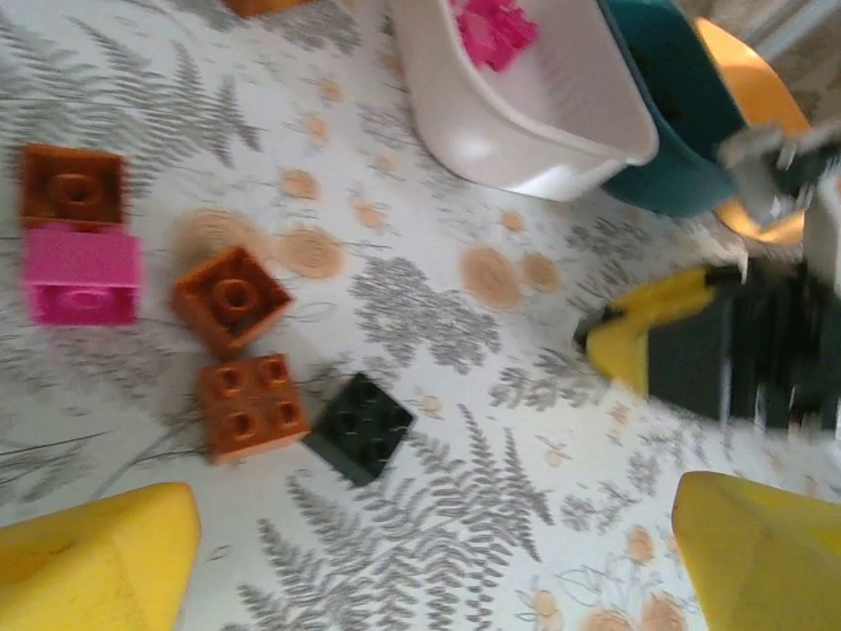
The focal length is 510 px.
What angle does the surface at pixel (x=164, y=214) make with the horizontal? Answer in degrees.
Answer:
Roughly 0 degrees.
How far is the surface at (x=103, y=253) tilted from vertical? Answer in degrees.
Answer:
Roughly 89 degrees.
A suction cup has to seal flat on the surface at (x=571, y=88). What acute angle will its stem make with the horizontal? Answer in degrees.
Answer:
Roughly 5 degrees.
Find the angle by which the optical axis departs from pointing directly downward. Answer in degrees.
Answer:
Roughly 40 degrees.
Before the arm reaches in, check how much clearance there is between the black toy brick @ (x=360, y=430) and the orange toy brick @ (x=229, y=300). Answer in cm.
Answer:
Roughly 3.6 cm.
